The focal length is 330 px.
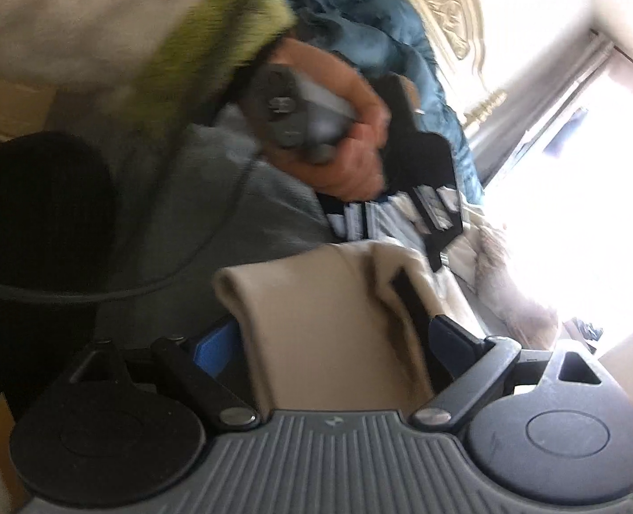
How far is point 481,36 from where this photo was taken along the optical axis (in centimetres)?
122.3

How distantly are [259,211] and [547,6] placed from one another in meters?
2.31

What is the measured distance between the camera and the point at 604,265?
6.949ft

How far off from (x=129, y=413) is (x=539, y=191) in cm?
316.7

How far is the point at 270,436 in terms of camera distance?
52 millimetres

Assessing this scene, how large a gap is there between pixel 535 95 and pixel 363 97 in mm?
2556

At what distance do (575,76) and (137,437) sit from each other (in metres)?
2.88

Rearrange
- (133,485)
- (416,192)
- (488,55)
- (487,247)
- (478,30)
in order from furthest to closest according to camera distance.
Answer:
1. (488,55)
2. (478,30)
3. (487,247)
4. (416,192)
5. (133,485)

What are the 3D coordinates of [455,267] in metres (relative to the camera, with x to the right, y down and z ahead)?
(0.304, 0.026, 0.689)

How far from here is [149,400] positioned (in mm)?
58

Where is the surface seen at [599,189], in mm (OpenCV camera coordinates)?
(2434, -555, 2038)

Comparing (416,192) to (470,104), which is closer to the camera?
(416,192)

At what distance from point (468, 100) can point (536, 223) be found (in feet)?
5.13

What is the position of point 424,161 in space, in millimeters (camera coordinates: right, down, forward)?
(93, -82, 268)

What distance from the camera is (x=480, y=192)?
1293 millimetres

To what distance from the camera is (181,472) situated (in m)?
0.04

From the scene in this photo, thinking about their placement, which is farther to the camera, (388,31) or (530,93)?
(530,93)

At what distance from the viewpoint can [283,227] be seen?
0.938 feet

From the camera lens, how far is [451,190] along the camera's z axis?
0.898 ft

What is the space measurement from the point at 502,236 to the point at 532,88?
6.557 feet

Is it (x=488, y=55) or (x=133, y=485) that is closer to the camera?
(x=133, y=485)

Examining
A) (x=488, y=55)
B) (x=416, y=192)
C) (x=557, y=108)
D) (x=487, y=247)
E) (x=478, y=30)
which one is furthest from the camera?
(x=557, y=108)

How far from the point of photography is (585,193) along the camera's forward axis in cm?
214.9
